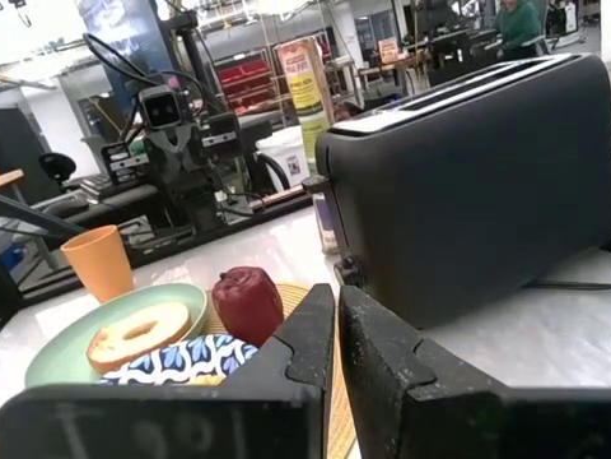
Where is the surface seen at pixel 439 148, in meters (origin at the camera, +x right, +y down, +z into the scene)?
(0.103, -0.062, 0.318)

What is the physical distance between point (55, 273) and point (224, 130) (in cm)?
45.4

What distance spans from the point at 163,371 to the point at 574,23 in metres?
6.235

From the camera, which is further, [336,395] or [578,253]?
[578,253]

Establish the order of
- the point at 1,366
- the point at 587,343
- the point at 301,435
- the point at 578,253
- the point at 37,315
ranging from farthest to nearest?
1. the point at 37,315
2. the point at 1,366
3. the point at 578,253
4. the point at 587,343
5. the point at 301,435

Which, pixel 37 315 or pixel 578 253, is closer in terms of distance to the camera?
pixel 578 253

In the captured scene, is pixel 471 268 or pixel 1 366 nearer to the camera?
pixel 471 268

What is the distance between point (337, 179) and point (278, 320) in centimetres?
14.1

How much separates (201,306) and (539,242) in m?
0.353

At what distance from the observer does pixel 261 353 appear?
0.221ft

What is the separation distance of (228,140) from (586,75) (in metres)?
0.487

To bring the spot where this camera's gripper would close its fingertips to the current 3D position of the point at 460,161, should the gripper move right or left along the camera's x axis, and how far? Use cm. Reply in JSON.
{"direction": "right", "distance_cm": 11.3}

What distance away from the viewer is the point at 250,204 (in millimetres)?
850

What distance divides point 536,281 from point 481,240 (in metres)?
0.094

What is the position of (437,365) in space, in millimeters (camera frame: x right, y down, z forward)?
(21, 21, 65)

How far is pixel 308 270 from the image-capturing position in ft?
1.793

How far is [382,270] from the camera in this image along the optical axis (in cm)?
34.8

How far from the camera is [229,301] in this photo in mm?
358

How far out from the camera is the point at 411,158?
314 mm

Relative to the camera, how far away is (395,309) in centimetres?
35.6

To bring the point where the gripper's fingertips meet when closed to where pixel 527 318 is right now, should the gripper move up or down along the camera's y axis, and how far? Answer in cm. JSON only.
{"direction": "down", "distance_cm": 5.5}

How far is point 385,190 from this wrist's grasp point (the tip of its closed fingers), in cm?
22.2

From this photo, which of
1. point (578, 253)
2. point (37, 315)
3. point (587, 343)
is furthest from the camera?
point (37, 315)

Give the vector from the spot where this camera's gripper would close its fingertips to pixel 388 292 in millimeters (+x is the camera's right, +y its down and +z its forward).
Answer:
(63, 35, 244)

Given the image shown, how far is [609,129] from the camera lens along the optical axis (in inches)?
14.42

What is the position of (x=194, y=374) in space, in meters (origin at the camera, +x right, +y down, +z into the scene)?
(-0.098, 0.126, 0.356)

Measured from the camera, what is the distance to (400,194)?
12.57 inches
